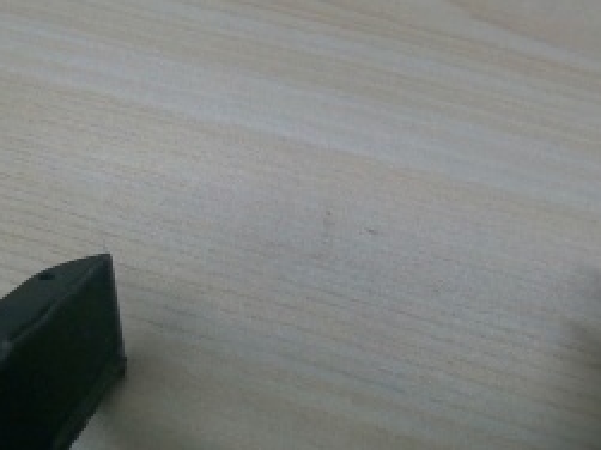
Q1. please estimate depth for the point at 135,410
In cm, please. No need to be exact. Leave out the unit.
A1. 9

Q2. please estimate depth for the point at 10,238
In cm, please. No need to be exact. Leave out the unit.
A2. 11

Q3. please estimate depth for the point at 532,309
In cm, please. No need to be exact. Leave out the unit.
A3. 10

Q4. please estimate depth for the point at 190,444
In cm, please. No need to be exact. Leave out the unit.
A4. 9

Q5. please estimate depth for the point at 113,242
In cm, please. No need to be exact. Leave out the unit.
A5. 11

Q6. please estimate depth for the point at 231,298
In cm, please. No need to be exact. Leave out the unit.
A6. 10

